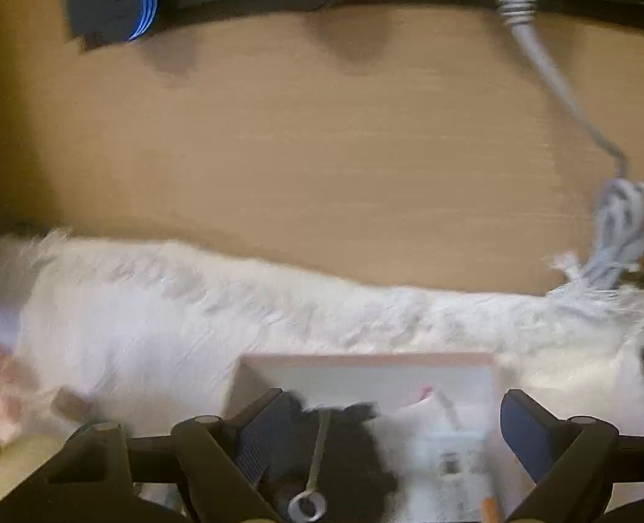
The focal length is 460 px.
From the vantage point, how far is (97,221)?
18.28 inches

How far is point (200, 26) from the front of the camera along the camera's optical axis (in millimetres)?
324

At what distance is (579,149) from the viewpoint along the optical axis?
293 millimetres

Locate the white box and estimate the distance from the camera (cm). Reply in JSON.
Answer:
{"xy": [363, 365], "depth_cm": 33.0}

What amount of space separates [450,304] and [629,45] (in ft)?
0.837

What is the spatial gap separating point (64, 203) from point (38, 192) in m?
0.048

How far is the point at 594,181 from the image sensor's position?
0.301 meters

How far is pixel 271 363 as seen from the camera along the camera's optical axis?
0.341 meters

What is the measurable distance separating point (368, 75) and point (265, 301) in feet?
0.684

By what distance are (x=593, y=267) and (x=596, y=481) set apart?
302 mm

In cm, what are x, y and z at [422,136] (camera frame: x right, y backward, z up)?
(7.3, -32.8, 9.5)

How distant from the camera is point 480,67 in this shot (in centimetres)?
28.6

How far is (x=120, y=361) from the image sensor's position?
0.412m

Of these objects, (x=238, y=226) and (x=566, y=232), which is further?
(x=238, y=226)

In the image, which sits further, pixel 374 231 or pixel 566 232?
pixel 374 231

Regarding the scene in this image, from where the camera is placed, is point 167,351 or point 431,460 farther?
point 167,351

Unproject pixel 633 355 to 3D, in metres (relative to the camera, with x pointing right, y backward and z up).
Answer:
(0.246, -0.297, -0.073)

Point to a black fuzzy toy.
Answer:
(363, 463)

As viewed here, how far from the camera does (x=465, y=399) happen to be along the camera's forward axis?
0.335 meters
